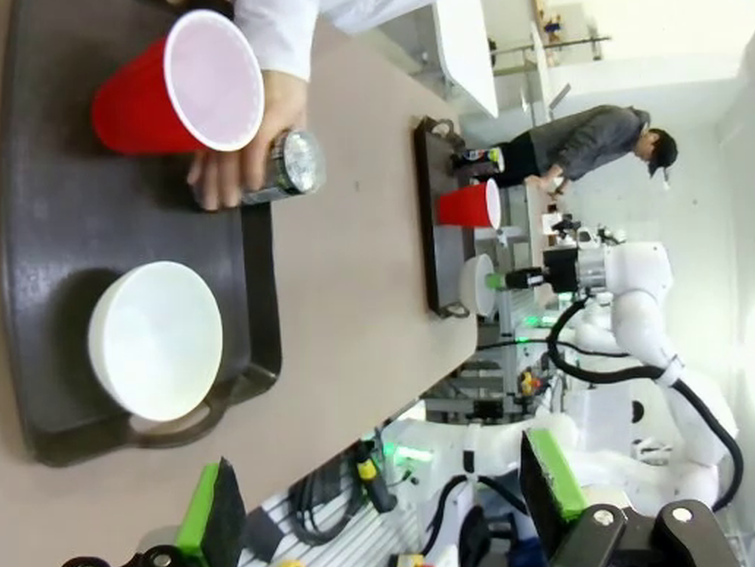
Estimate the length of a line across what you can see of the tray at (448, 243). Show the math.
Real size ≈ 41.8 cm
Edges: (437, 121), (454, 315)
Size in pixels = sqrt((454 - 437)^2 + (315 - 121)^2) = 195 px
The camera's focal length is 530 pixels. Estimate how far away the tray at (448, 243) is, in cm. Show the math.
Depth = focal length * real size / size in pixels = 530 * 41.8 / 195 = 113.6 cm
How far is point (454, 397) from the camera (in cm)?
293.4
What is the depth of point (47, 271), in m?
0.343
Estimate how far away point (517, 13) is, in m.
4.607
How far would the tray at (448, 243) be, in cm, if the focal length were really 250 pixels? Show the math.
Depth = focal length * real size / size in pixels = 250 * 41.8 / 195 = 53.6 cm
